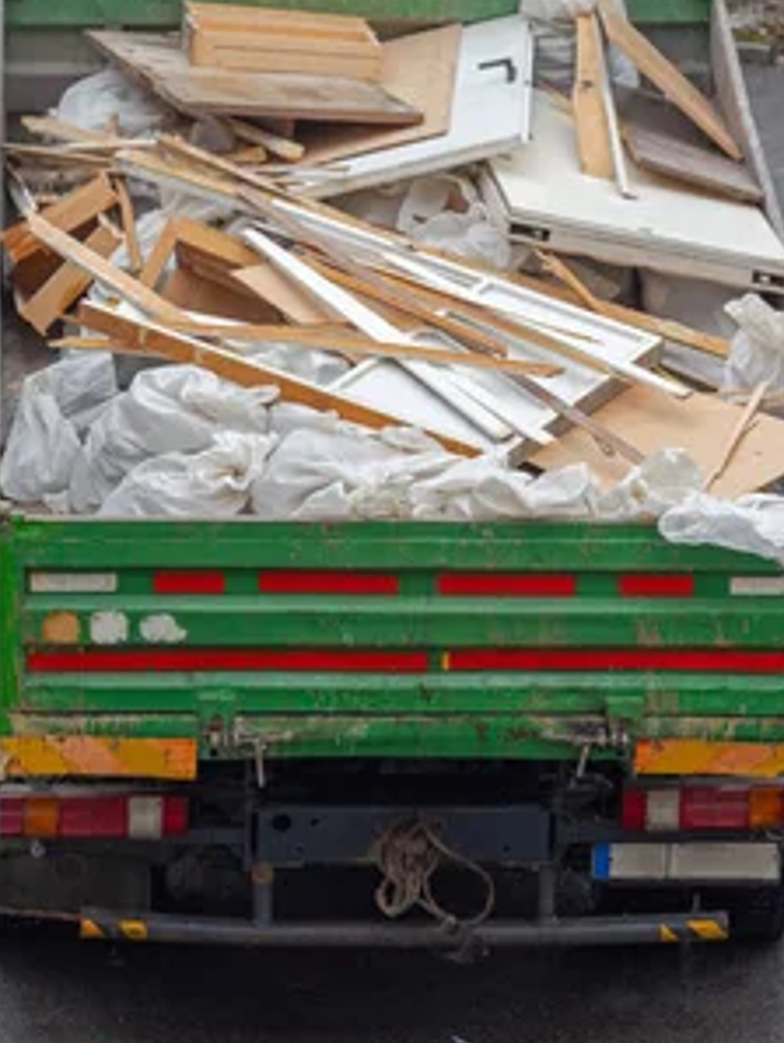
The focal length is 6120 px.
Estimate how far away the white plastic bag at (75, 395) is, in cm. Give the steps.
Edges: (23, 388), (118, 388)
Physical span ~ 22.2 cm
Apparent span = 118 - 23 = 95 px
Depth = focal length * physical span / apparent span = 6120 * 22.2 / 95 = 1430.1 cm
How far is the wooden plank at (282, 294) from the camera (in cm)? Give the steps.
Edges: (244, 267), (315, 325)
Physical span ~ 22.0 cm
Apparent span = sqrt((315 - 244)**2 + (325 - 267)**2) = 92 px
Depth = focal length * physical span / apparent span = 6120 * 22.0 / 92 = 1463.5 cm
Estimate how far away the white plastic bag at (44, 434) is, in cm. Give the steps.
Edges: (48, 390), (16, 504)
Physical span ~ 26.8 cm
Apparent span = sqrt((48 - 16)**2 + (504 - 390)**2) = 118 px
Depth = focal length * physical span / apparent span = 6120 * 26.8 / 118 = 1390.0 cm
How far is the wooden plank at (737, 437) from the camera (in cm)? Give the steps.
Edges: (764, 382), (709, 491)
Physical span ~ 27.5 cm
Apparent span = sqrt((764 - 709)**2 + (491 - 382)**2) = 122 px
Depth = focal length * physical span / apparent span = 6120 * 27.5 / 122 = 1379.5 cm
